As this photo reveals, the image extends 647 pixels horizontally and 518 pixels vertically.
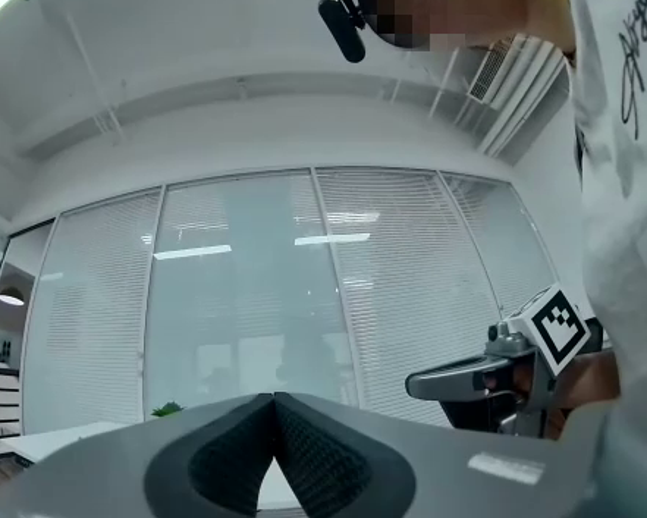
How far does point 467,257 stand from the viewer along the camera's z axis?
1491 mm

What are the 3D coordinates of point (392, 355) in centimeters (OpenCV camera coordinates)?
(37.2, 49.1, 108.9)

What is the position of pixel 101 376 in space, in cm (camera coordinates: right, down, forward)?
(-118.0, 62.6, 71.9)

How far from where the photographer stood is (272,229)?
1309 mm

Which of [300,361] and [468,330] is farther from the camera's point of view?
[468,330]

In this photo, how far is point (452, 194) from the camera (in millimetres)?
1776

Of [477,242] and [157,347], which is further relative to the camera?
[477,242]

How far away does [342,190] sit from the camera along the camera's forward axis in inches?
61.46

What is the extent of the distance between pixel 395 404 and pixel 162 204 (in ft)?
6.170

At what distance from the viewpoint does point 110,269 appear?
1.008 metres

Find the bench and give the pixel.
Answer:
(59, 439)

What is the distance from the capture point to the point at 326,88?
2.232 m

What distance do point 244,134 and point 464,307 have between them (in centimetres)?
209.1

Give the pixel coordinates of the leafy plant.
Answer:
(166, 411)

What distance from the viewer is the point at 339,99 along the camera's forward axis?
222.2 centimetres

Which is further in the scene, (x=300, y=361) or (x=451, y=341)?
(x=451, y=341)

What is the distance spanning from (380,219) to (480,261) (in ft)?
2.620

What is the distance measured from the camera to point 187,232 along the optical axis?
1208mm

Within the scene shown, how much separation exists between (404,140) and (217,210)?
70.93 inches
